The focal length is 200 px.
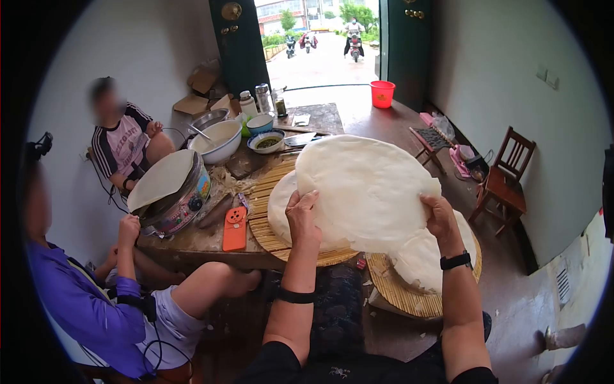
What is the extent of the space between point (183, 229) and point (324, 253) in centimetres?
52.4

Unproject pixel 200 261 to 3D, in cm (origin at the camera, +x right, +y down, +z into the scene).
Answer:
(-49.1, 27.3, 65.8)

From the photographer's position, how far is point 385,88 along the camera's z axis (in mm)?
1791

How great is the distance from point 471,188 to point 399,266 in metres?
0.988

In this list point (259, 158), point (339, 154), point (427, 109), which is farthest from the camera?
point (427, 109)

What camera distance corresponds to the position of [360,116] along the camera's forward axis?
1942 mm

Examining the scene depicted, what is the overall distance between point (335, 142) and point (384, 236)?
28.9cm

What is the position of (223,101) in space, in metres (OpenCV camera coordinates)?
(-1.087, -1.039, 1.824)

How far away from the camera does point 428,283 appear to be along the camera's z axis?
0.514 m

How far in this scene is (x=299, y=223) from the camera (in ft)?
1.138

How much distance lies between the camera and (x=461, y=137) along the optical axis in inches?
52.37

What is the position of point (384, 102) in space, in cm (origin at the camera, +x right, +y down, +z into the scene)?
(69.0, -99.0, 187.9)

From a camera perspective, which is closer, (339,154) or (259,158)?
(339,154)

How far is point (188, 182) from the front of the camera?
1.766ft

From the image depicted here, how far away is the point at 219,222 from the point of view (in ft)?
1.965

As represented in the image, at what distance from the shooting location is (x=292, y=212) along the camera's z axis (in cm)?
36.5

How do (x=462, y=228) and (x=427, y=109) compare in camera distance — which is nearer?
(x=462, y=228)

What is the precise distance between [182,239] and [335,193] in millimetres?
564

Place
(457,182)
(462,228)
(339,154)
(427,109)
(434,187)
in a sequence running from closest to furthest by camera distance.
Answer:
1. (434,187)
2. (339,154)
3. (462,228)
4. (457,182)
5. (427,109)

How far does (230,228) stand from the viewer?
1.875 ft

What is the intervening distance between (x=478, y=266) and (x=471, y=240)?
5.32 inches

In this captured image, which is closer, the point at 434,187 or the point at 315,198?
the point at 315,198

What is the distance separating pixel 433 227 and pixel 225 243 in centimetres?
56.9
